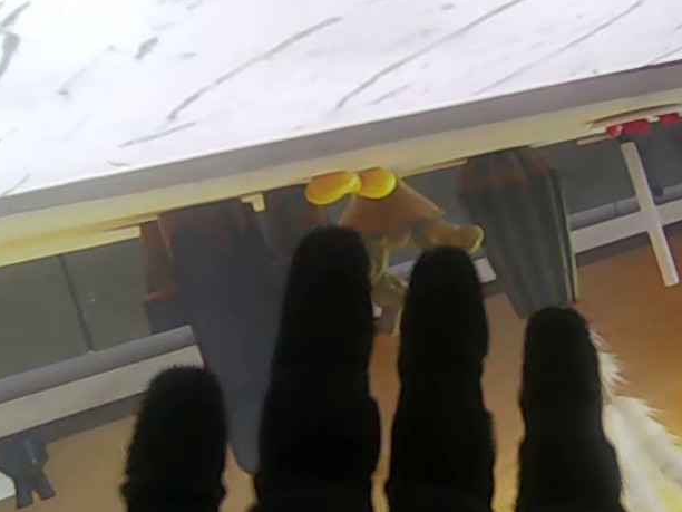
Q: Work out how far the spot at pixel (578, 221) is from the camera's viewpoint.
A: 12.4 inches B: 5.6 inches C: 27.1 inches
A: C
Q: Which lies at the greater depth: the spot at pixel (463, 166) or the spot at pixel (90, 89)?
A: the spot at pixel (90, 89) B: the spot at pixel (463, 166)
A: B
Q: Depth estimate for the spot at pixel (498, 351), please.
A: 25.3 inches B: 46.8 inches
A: A
